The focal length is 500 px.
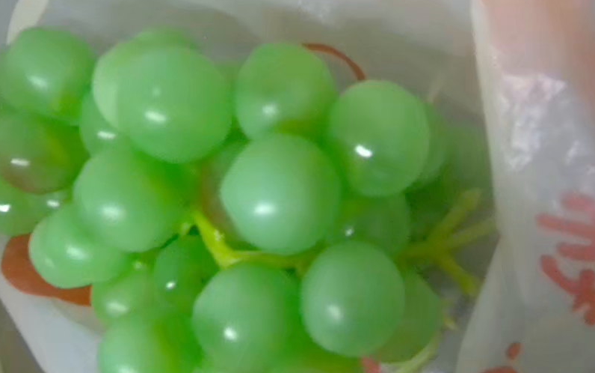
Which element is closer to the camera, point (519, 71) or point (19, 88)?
point (519, 71)

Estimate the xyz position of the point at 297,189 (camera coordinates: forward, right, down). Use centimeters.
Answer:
(8.2, 0.1, 0.1)

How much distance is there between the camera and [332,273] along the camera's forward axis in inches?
3.30

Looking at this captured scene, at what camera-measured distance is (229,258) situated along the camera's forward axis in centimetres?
10.3

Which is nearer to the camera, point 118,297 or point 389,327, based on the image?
point 389,327

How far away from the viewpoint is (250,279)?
90 mm

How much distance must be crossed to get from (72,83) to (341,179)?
0.238 feet

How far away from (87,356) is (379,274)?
0.10m

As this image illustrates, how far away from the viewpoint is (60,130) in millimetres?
134

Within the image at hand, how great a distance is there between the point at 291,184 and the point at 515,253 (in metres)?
0.04

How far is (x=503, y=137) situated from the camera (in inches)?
3.27

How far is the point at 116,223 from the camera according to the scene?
10.1 centimetres

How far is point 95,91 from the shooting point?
0.369 ft

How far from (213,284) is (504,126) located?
5.7 centimetres

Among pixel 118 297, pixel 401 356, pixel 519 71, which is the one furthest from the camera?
pixel 118 297

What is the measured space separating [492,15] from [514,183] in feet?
0.09

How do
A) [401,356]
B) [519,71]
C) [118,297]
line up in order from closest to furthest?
[519,71], [401,356], [118,297]

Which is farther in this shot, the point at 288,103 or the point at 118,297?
the point at 118,297

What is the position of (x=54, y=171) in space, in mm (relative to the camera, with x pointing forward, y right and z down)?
(132, -54, -2)

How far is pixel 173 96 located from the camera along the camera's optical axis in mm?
94

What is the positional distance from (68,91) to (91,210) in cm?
3.9

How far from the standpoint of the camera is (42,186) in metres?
0.13

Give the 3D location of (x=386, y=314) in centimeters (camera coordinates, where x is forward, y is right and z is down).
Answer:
(8.3, 1.5, 2.1)
